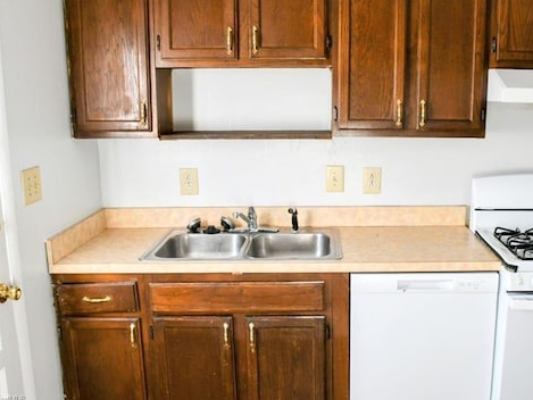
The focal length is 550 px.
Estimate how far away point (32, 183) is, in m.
1.934
